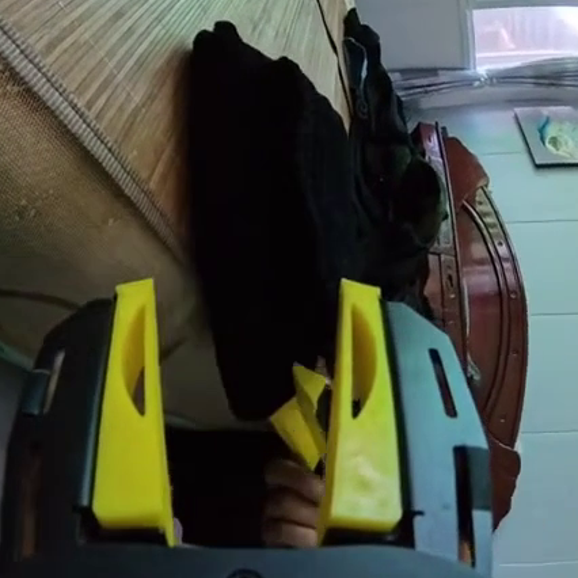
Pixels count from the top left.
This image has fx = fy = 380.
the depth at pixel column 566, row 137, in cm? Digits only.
262.1
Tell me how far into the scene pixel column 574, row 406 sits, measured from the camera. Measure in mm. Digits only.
1824
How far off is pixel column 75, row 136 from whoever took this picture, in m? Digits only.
0.188
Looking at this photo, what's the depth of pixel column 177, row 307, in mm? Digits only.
334
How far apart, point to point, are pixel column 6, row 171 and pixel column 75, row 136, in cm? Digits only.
4.6
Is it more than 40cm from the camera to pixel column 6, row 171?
no
